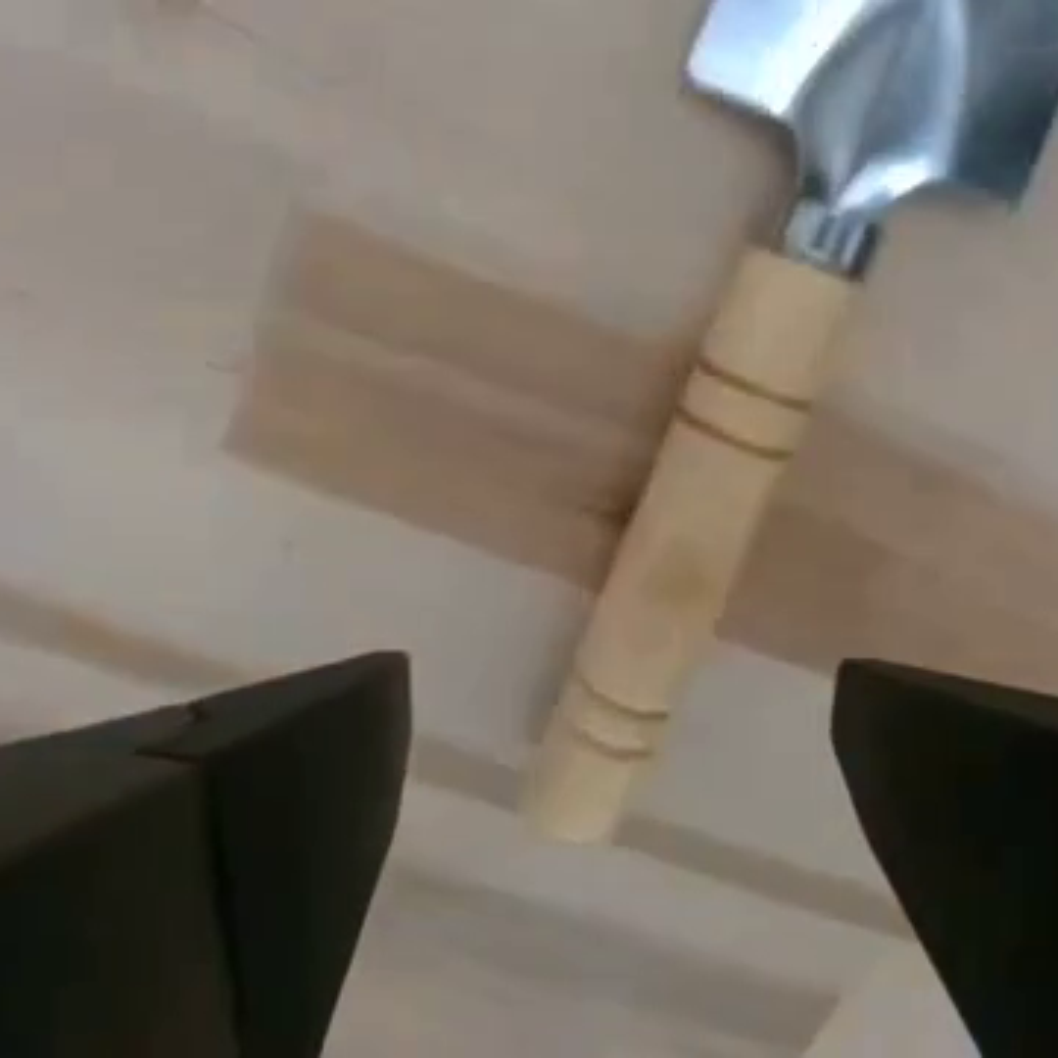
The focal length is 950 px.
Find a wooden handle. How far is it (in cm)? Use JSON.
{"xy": [727, 451], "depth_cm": 13.2}
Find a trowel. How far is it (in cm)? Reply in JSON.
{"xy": [909, 86], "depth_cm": 12.1}
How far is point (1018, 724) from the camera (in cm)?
7.8
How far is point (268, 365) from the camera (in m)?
0.137
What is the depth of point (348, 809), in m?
0.086
